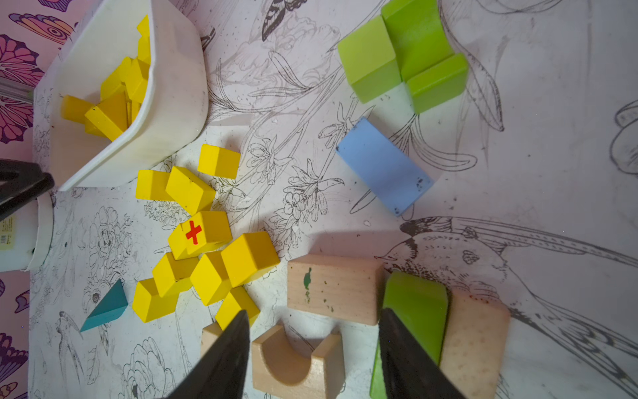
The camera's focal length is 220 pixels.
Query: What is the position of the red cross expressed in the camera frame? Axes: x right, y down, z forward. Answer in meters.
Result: [-0.110, 0.033, 0.203]
